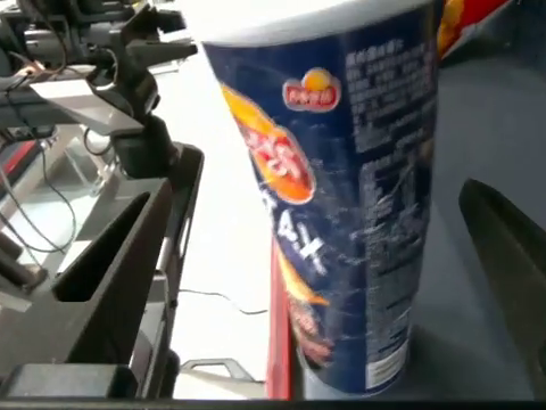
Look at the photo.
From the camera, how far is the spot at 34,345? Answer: About 7.0 centimeters.
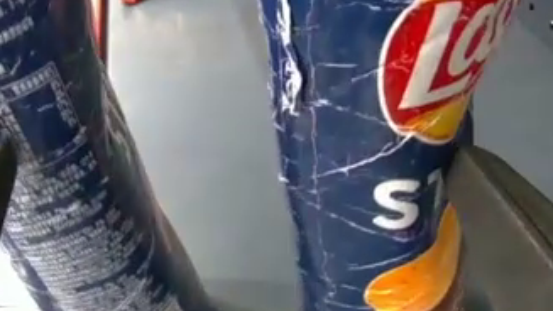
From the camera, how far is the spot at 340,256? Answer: About 16.4 centimeters.
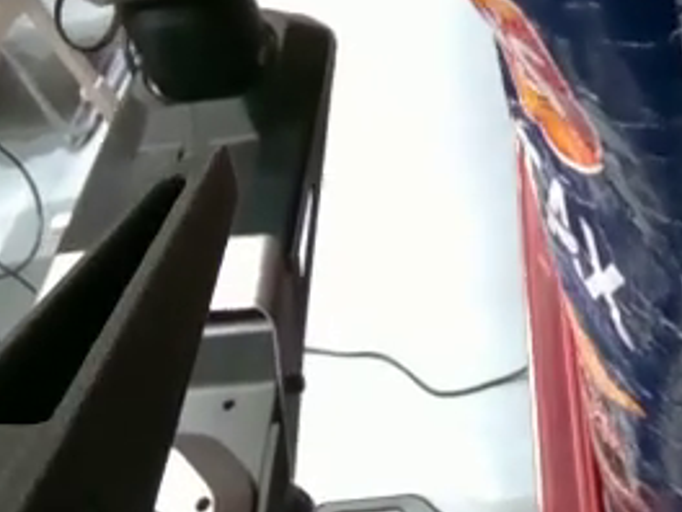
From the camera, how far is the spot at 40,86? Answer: About 224.0 centimeters.
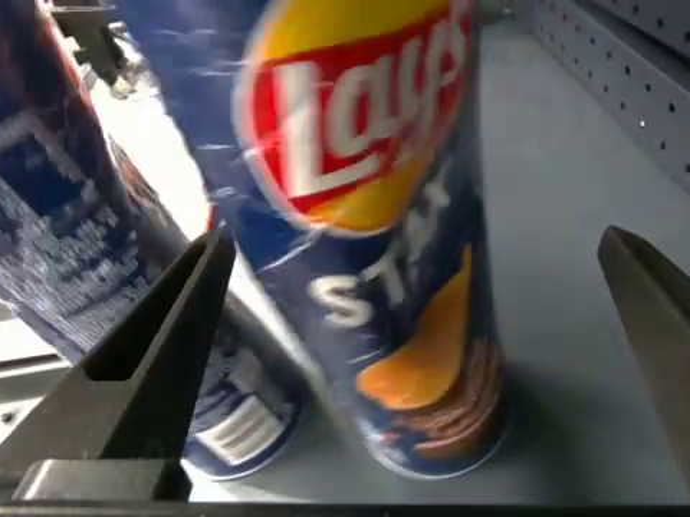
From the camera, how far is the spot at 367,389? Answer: About 13.9 centimeters.
